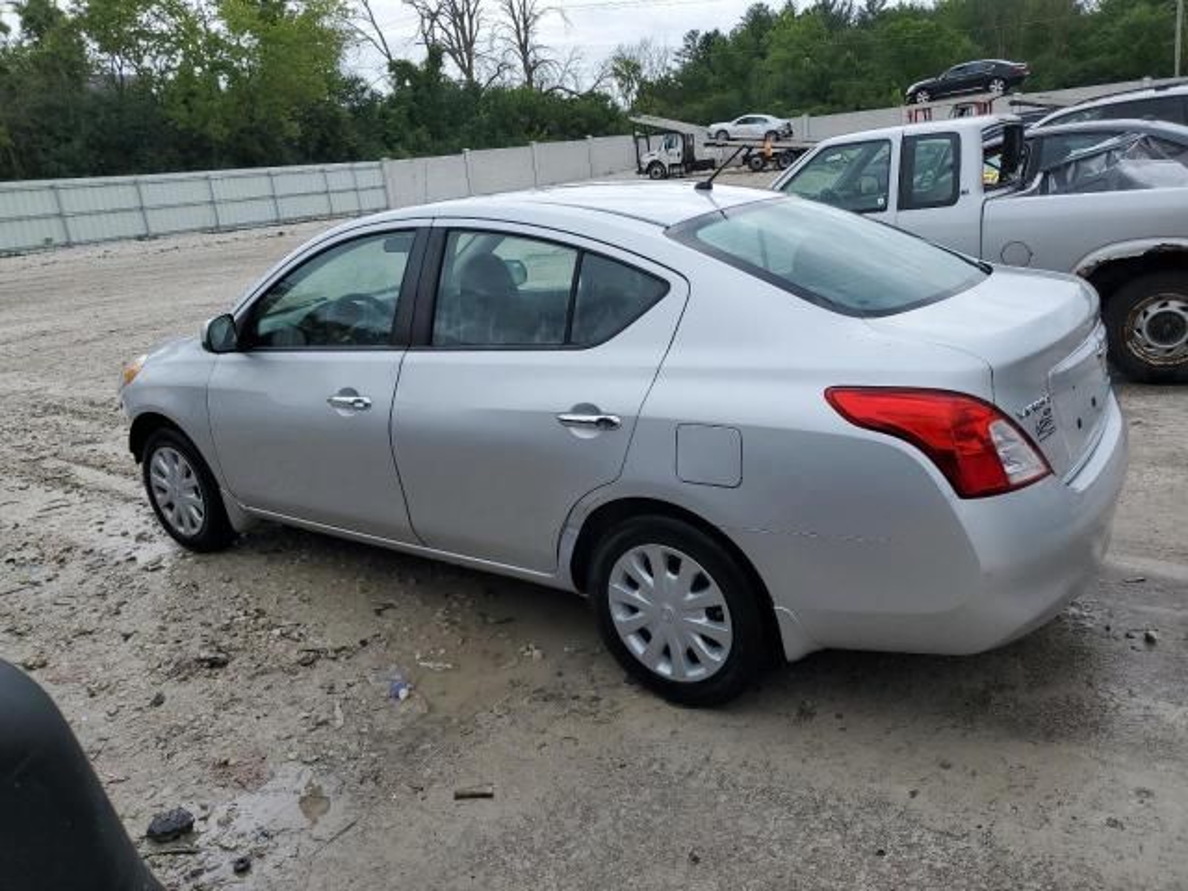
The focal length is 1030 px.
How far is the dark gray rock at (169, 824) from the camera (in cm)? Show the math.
Edge pixels: (145, 834), (194, 818)
Actual size: about 15.7 cm
Apparent size = sqrt((194 - 145)^2 + (834 - 818)^2) = 52 px
Depth = focal length * actual size / apparent size = 1030 * 15.7 / 52 = 311.0 cm
